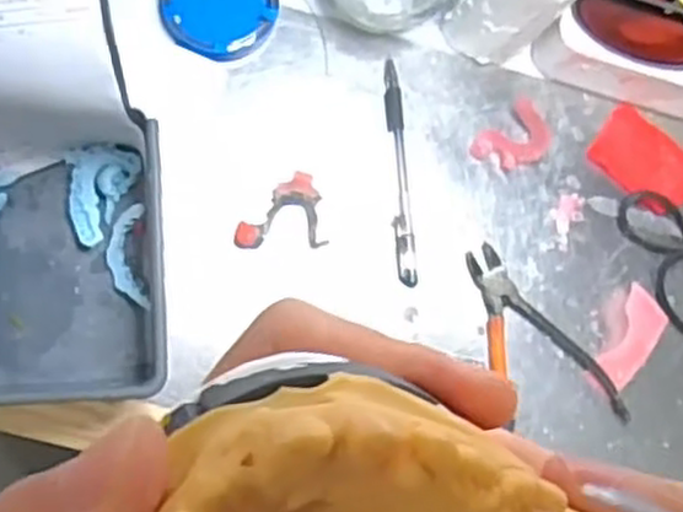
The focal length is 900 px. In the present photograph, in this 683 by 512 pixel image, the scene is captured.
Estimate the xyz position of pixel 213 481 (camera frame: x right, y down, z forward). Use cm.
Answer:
(-1.7, 3.0, 11.8)

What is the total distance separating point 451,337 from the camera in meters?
0.617

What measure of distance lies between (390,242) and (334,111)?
0.099 m

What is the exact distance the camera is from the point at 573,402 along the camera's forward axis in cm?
62.3

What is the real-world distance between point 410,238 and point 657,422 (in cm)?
21.4

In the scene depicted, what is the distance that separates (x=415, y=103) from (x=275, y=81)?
9.9cm

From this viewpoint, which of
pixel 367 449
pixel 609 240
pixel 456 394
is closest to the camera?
pixel 367 449

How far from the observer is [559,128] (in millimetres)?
650

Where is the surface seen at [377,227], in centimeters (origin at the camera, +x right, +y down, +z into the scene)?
(2.4, -1.9, 61.7)

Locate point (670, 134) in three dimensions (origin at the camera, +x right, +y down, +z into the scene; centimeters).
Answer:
(23.4, -8.7, 65.8)

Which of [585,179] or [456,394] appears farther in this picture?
[585,179]

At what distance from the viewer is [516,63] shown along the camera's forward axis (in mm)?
657

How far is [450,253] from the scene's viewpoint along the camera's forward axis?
62.5 centimetres

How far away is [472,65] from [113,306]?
30.5cm

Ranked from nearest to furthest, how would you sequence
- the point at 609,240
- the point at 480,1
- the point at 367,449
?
the point at 367,449 < the point at 480,1 < the point at 609,240

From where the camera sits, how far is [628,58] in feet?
2.027

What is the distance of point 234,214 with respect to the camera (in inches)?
23.53

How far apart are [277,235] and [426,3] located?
18.3 centimetres

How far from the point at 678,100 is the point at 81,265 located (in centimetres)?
42.0

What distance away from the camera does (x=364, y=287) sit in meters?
0.613

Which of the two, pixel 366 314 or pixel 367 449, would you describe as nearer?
pixel 367 449

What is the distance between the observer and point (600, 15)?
0.621 meters
